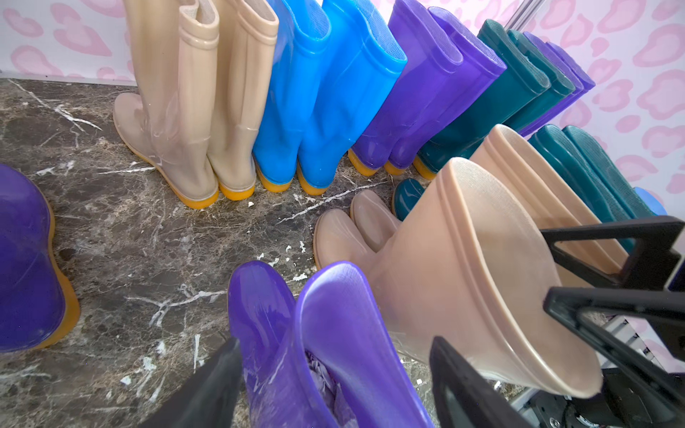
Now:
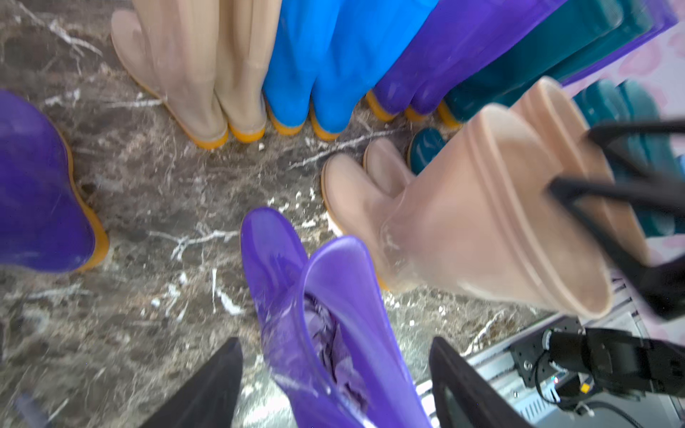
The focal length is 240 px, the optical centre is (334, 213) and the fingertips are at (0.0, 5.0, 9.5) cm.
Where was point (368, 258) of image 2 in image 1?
[367, 285]
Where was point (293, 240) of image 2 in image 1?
[283, 293]
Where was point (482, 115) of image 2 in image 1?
[450, 166]
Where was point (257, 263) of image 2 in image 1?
[246, 321]
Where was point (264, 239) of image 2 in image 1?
[253, 293]
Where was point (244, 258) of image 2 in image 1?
[232, 318]
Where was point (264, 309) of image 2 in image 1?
[253, 377]
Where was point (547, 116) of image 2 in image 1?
[511, 155]
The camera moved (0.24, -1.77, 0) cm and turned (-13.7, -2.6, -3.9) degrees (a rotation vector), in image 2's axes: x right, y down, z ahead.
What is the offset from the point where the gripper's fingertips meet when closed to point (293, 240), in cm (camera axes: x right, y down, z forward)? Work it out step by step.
Same point in image 1: (283, 293)
Lens distortion: small, but non-square pixels can throw off triangulation
Depth ≈ 34.5 cm
Right of the camera ≈ -6.0 cm
Down from the camera ≈ 3.6 cm
From the fingertips = (right, down, depth) − fingertips = (-6.0, 3.6, 34.5) − (0.0, 5.0, 9.5) = (-6.0, -1.4, 25.0) cm
Between the fingers? no
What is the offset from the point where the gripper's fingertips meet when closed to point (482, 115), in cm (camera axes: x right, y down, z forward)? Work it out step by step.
Same point in image 1: (450, 166)
Lens distortion: small
Corrected for the turn = (450, 166) rotated by (13.7, 2.6, 3.9) degrees = (479, 110)
Disparity in y = 110 − 115 = -5 px, too small to triangulate
Depth ≈ 18.3 cm
Right of the camera ≈ 11.3 cm
Down from the camera ≈ -7.0 cm
From the fingertips = (right, down, depth) − fingertips = (11.3, -7.0, 18.3) − (0.0, 5.0, 9.5) = (11.3, -12.0, 8.8) cm
Between the fingers? no
